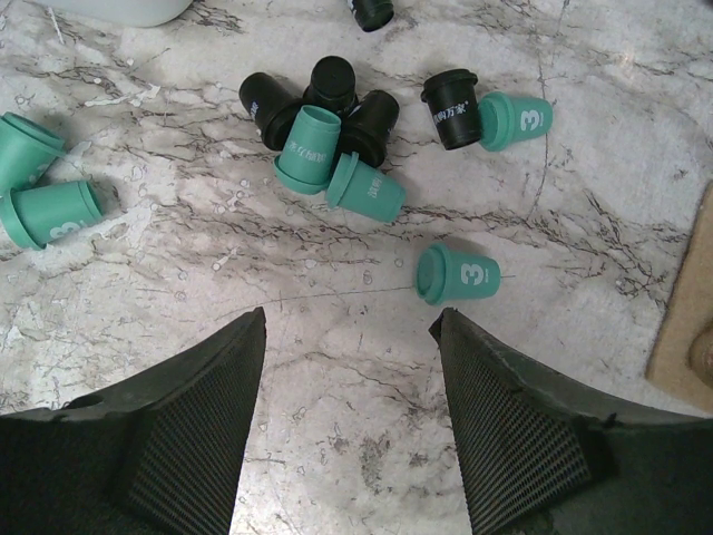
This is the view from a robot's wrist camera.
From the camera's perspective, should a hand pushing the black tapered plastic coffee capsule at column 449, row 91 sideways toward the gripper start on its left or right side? right
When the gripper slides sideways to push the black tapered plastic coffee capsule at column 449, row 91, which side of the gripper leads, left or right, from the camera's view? right
